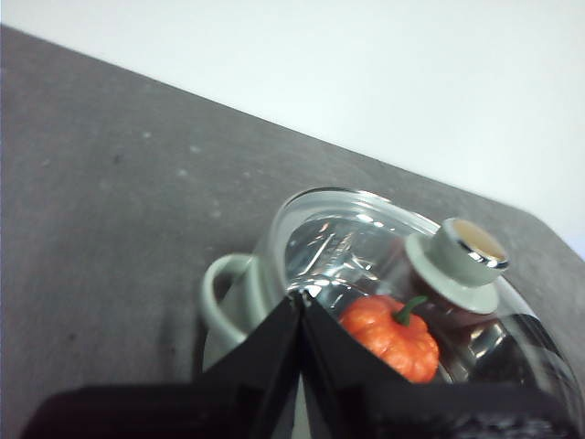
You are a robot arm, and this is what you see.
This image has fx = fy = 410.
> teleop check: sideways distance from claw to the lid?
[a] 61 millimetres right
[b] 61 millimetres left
[a]
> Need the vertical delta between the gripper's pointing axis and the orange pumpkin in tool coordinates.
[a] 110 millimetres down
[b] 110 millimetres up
[a]
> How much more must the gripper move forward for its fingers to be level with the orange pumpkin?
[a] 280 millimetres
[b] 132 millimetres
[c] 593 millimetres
[b]
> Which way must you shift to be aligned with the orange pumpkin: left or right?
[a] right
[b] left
[a]
